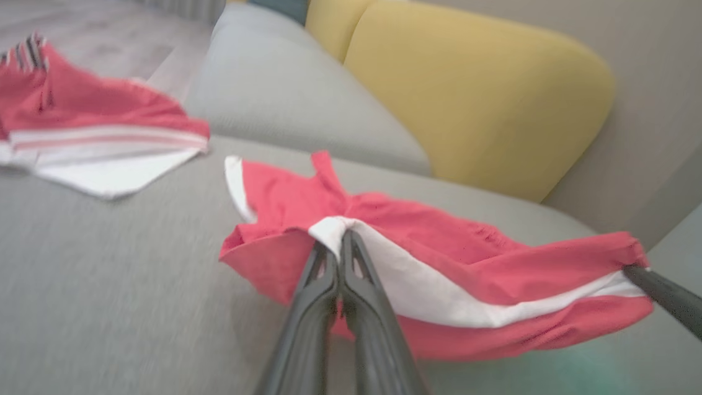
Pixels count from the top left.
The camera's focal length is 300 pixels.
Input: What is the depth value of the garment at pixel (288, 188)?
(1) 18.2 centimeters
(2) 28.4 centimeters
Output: 2
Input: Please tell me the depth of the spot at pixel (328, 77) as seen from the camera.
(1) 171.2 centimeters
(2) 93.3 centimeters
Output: 2
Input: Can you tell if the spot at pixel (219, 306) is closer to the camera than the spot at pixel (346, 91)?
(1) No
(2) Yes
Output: 2
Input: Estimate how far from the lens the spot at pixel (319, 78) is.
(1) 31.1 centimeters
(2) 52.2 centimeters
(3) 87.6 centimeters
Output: 3
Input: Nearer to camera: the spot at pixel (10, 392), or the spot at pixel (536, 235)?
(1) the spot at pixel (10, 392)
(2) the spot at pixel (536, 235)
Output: 1
